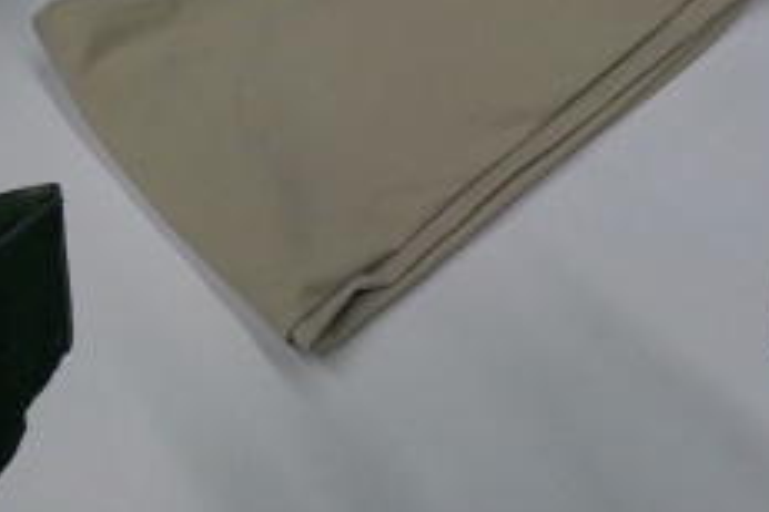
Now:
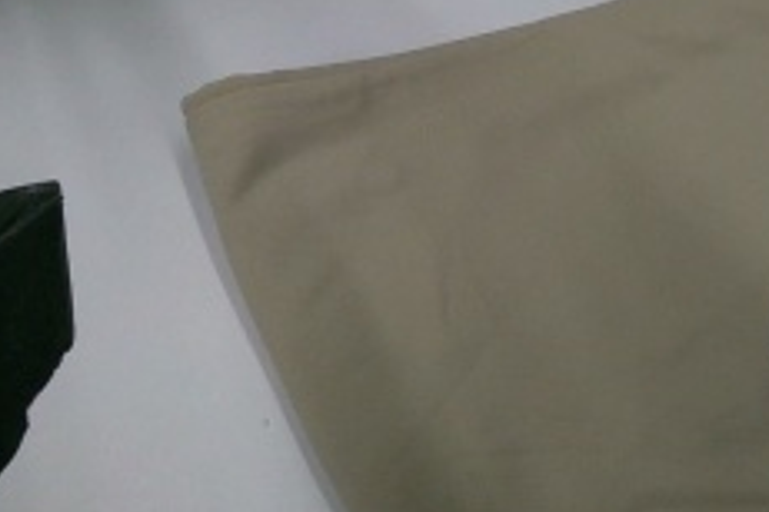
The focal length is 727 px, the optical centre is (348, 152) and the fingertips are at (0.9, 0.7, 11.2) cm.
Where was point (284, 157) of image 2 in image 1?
[117, 42]
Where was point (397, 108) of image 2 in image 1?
[198, 6]
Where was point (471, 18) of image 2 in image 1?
out of view
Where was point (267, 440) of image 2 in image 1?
[143, 246]
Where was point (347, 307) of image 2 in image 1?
[174, 127]
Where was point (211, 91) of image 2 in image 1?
[54, 4]
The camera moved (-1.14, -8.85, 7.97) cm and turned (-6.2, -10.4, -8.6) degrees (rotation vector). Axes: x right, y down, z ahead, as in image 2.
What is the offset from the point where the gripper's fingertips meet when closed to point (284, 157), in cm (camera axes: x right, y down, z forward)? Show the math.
In image 1: (117, 42)
Lens distortion: small
Corrected for the turn = (117, 42) rotated by (6.2, 10.4, 8.6) degrees = (276, -58)
Disparity in y = -58 - 157 = -215 px
Pixels from centre = -58 - 152 = -210 px
Depth = (focal length × move down - pixels from centre × move ahead) / disparity = (727 × (-8.85) - (-210) × 7.97) / (-215) = (-6433.95 - (-1673.7)) / (-215) = -4760.25 / (-215) = 22.1 cm
Right of the camera = (x - centre x) × depth / focal length = (284 - 348) × 22.1 / 727 = -1.9 cm
Down from the camera = (y - centre y) × depth / focal length = (157 - 152) × 22.1 / 727 = 0.2 cm
Offset = (right, down, depth) - fingertips = (-1.9, 0.2, 22.1) - (0.9, 0.7, 11.2) = (-2.8, -0.5, 10.9) cm
Between the fingers? no
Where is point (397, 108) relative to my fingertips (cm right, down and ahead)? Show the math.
In image 1: (198, 6)
Lens distortion: small
Corrected for the turn = (198, 6) rotated by (6.2, 10.4, 8.6) degrees = (359, -86)
Disparity in y = -86 - 108 = -194 px
Pixels from centre = -86 - 152 = -238 px
Depth = (focal length × move down - pixels from centre × move ahead) / disparity = (727 × (-8.85) - (-238) × 7.97) / (-194) = (-6433.95 - (-1896.86)) / (-194) = -4537.09 / (-194) = 23.4 cm
Right of the camera = (x - centre x) × depth / focal length = (397 - 348) × 23.4 / 727 = 1.6 cm
Down from the camera = (y - centre y) × depth / focal length = (108 - 152) × 23.4 / 727 = -1.4 cm
Offset = (right, down, depth) - fingertips = (1.6, -1.4, 23.4) - (0.9, 0.7, 11.2) = (0.7, -2.1, 12.2) cm
Between the fingers? no
